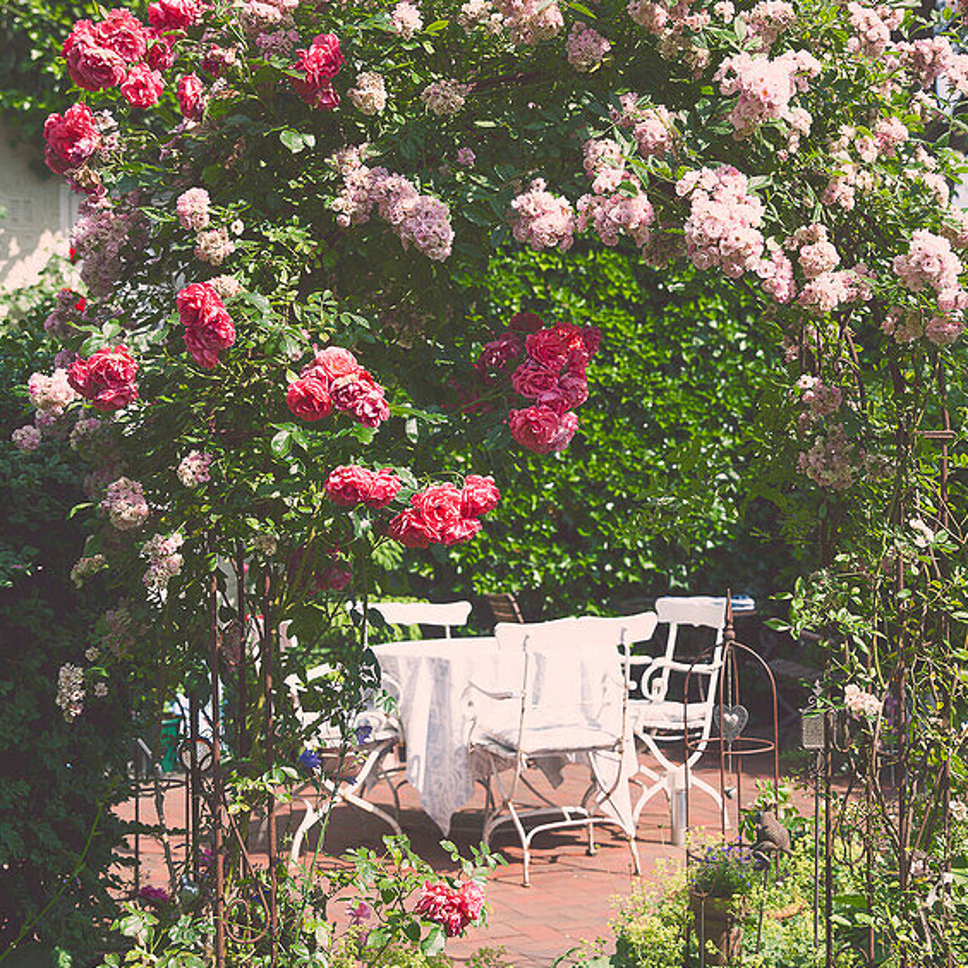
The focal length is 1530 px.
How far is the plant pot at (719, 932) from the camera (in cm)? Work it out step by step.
Edge pixels: (716, 897), (716, 965)
Real span ≈ 19.9 cm
Span in the image = 965 − 897 = 68 px
Depth = focal length × real span ÷ span in the image = 1530 × 19.9 ÷ 68 = 447.7 cm
